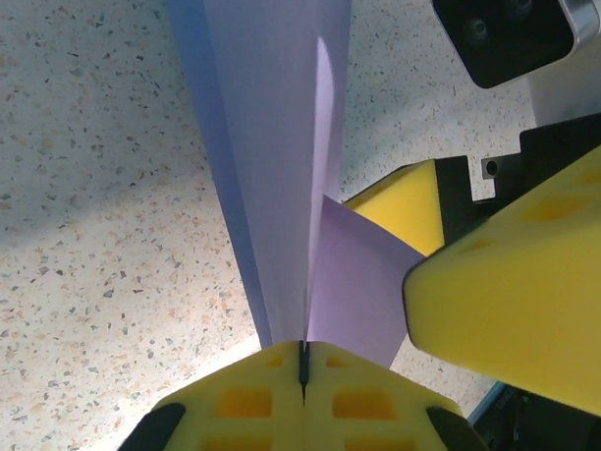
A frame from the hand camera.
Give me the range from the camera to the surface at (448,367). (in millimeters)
Approx. 302 millimeters.
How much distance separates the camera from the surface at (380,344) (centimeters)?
Approx. 11.8 centimeters.
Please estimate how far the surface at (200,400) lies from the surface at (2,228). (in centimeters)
Approx. 13.0 centimeters.
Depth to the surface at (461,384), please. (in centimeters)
Approx. 31.2 centimeters.
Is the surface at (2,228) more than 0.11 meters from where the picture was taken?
Yes.
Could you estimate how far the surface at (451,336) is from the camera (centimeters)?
Approx. 6.6 centimeters.
